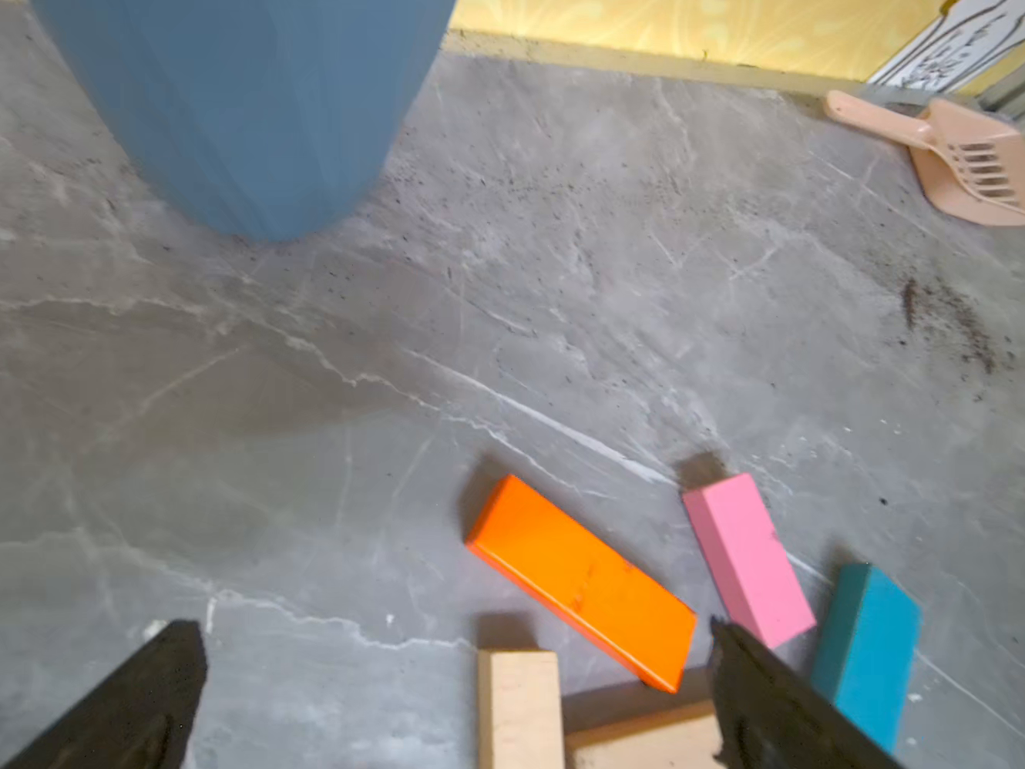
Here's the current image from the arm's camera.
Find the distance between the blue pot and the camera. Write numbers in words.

thirteen centimetres

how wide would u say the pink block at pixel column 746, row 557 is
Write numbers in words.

three centimetres

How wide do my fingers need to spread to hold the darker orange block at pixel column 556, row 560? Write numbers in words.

three centimetres

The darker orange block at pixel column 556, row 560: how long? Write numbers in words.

nine centimetres

